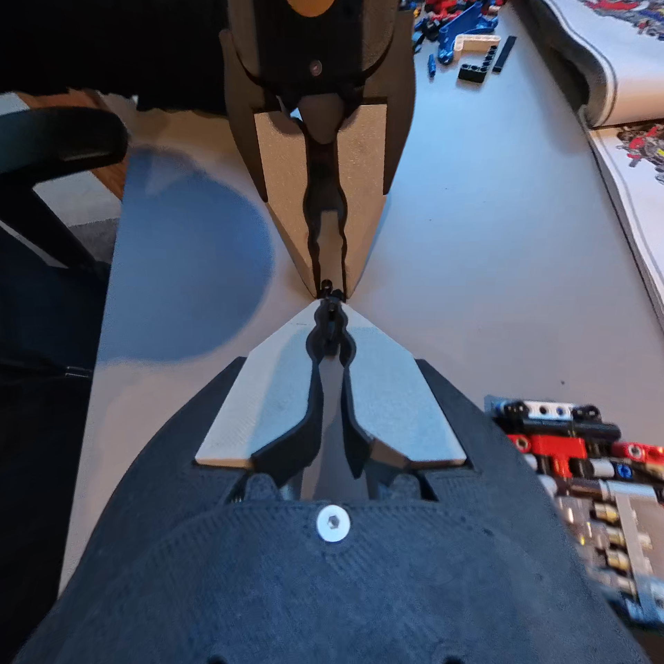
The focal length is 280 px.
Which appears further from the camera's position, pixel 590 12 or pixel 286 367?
pixel 590 12

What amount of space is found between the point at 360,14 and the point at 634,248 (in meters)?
0.215

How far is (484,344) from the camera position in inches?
6.83

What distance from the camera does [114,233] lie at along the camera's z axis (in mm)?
1127

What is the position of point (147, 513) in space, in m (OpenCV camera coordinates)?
(-0.036, 0.035, 0.055)

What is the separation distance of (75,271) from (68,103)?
25.31 inches

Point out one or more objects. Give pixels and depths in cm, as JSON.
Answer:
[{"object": "black chair", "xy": [54, 144], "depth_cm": 27.7}]

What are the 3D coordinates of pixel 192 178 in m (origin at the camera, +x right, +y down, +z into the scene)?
(-0.119, -0.131, 0.238)

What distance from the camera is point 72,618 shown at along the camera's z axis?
4.2cm

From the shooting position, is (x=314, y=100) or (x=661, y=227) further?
(x=661, y=227)

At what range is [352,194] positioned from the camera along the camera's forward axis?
0.498 feet

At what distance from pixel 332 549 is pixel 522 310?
187 millimetres

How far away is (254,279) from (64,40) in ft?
0.767

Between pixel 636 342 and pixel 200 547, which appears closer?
pixel 200 547

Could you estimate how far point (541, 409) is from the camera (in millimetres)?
144

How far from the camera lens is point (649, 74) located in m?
0.198

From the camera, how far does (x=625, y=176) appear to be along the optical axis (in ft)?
0.650

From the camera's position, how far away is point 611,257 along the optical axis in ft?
0.609
